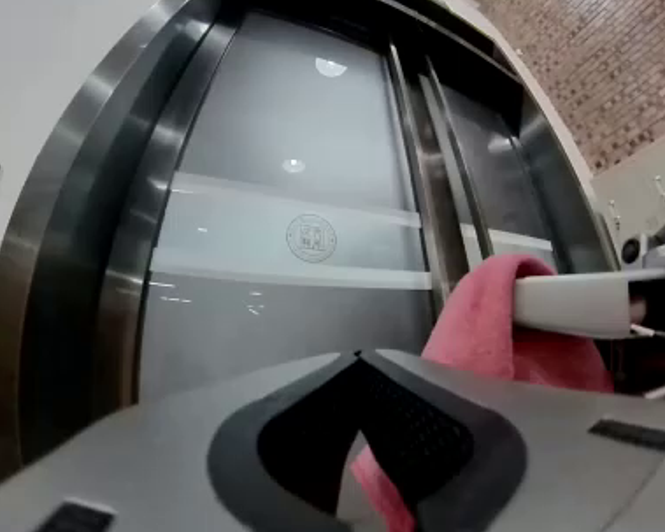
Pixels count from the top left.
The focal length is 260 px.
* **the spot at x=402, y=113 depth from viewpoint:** 35.9in
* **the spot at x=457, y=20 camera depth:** 52.2in
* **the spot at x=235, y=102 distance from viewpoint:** 27.8in
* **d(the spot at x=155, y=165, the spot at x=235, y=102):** 13.0in
